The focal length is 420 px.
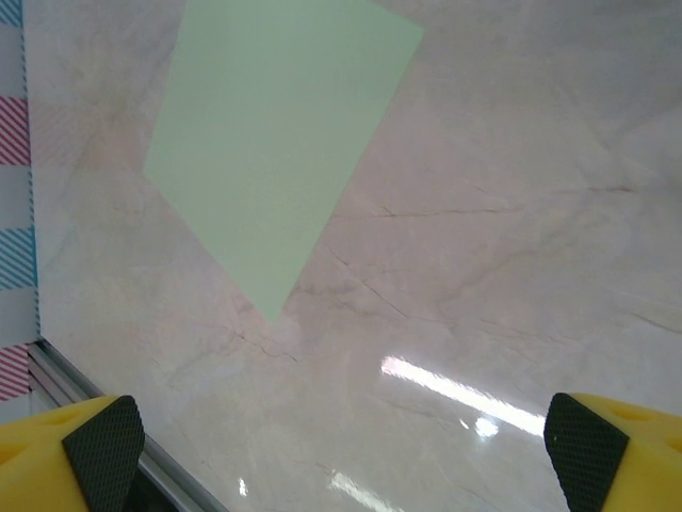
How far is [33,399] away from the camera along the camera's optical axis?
0.623 m

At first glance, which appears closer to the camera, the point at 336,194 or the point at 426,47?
the point at 426,47

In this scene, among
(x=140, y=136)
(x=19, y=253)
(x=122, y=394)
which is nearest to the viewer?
(x=140, y=136)

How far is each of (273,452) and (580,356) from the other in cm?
21.1

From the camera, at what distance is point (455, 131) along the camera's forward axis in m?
0.183

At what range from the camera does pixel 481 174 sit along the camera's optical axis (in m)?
0.179

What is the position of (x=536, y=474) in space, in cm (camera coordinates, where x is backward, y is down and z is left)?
(-17.8, 9.3, -8.6)

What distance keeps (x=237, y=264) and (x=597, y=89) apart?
0.224 meters

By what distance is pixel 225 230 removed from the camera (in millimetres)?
293

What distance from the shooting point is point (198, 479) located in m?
0.357

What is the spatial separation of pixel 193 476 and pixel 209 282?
0.594 feet

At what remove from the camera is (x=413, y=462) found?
0.217 m

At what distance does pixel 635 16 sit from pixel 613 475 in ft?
0.482

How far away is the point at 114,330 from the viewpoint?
16.85 inches

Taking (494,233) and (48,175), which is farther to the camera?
(48,175)

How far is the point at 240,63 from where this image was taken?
265 mm

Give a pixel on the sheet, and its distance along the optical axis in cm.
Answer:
(272, 140), 25.5 cm

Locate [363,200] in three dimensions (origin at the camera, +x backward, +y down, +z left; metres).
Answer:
(-0.218, -0.030, -0.014)
